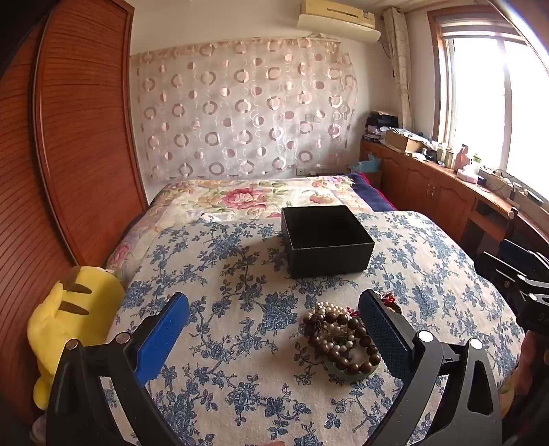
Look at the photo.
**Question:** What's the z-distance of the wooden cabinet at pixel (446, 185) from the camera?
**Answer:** Roughly 3.6 feet.

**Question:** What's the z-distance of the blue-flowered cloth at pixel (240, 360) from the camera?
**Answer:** Roughly 0.7 feet.

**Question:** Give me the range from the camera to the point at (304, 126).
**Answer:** Roughly 6.4 feet.

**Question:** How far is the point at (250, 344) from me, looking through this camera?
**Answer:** Roughly 0.7 feet.

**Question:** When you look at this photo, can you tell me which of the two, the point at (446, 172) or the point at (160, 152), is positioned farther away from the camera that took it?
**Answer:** The point at (160, 152).

